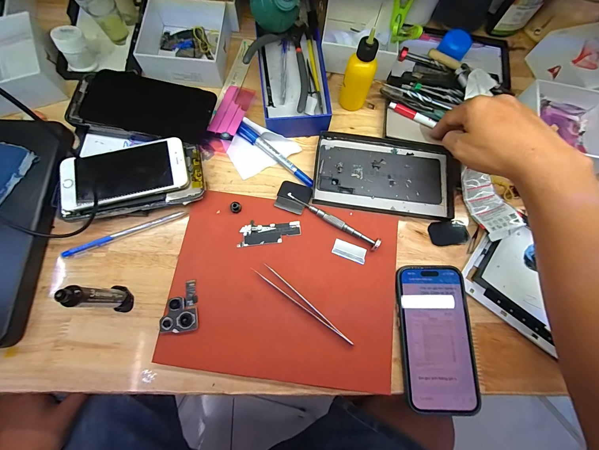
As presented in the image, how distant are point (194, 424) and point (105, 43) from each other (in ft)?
3.103

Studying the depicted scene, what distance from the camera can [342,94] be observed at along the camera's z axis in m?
0.378

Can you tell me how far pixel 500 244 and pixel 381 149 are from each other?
183 mm

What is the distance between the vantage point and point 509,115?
0.265m

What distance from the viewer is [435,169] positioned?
37.0cm

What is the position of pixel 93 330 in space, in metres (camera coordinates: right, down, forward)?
(-0.217, 0.111, 0.295)

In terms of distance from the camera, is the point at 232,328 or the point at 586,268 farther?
the point at 232,328

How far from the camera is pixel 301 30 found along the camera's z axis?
417 mm

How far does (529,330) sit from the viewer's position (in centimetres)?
31.7

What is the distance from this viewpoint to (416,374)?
0.294 m

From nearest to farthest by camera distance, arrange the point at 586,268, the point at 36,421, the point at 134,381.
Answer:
the point at 586,268 → the point at 134,381 → the point at 36,421

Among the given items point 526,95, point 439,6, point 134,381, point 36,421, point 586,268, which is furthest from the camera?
point 439,6

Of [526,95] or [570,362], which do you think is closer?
[570,362]

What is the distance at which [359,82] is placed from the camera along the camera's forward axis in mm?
350

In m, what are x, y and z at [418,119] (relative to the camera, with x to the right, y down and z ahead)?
(0.163, -0.145, 0.383)

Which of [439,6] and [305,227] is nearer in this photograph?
[305,227]

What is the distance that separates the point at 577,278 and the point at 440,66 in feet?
1.072

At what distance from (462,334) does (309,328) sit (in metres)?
0.166

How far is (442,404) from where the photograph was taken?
0.284 metres

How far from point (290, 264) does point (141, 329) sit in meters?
0.174

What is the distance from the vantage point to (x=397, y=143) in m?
0.379

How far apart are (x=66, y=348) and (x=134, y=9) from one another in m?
0.442

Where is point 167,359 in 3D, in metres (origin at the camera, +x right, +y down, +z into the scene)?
(-0.135, 0.138, 0.288)
